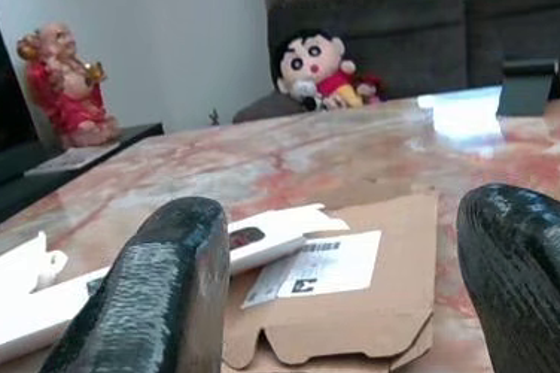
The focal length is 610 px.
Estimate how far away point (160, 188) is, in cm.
81.2
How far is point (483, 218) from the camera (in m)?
0.086
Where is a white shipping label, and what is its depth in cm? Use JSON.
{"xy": [332, 264], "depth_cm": 45.9}
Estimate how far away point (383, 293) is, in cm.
40.1
